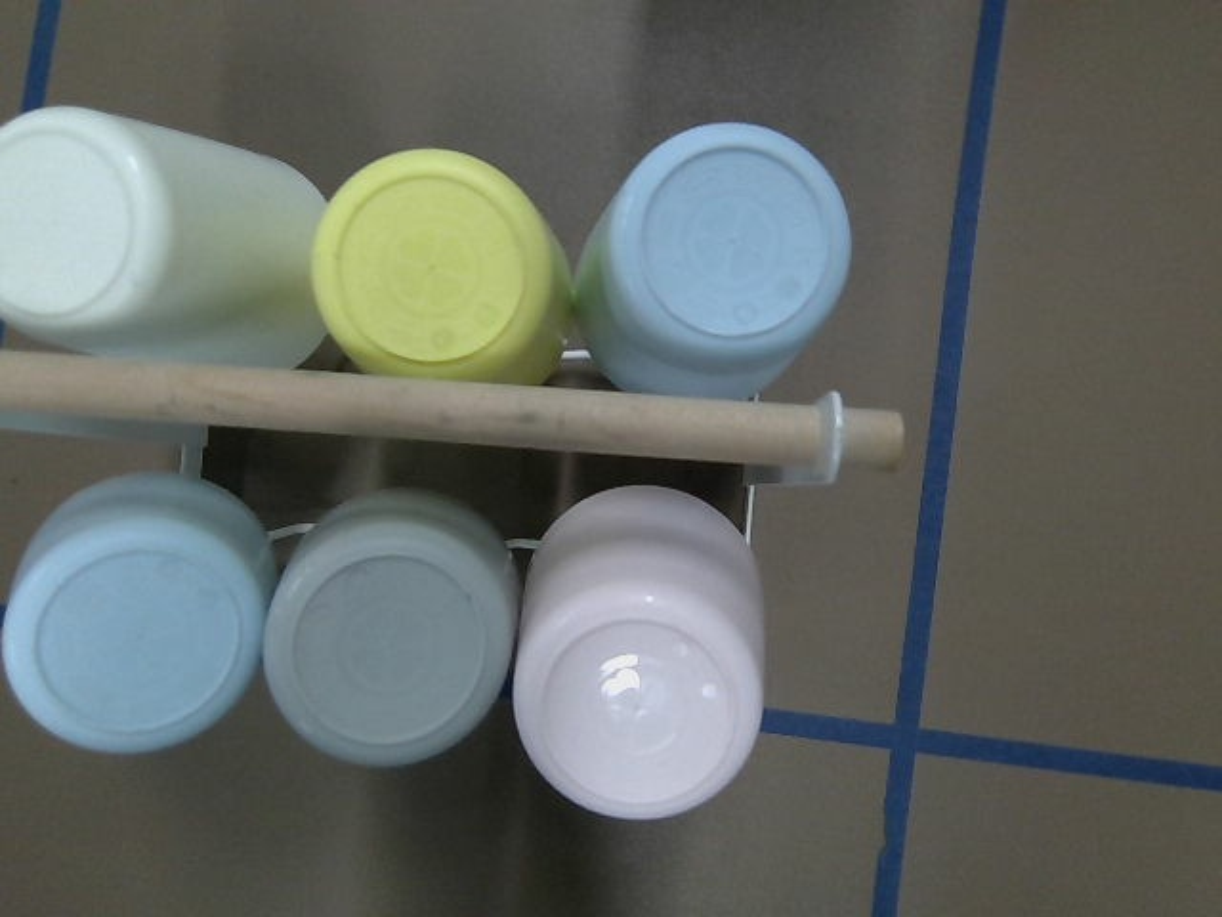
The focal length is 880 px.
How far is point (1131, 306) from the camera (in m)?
0.36
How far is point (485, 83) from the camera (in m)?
0.37
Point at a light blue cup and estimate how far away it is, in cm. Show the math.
Pixel: (715, 258)
Edges: (611, 201), (812, 335)
Span in the image = √((812 − 611)² + (335 − 201)²) = 242 px
True span ≈ 5.7 cm
Distance = focal length × true span / span in the image = 880 × 5.7 / 242 = 20.7 cm
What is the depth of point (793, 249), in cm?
20.7
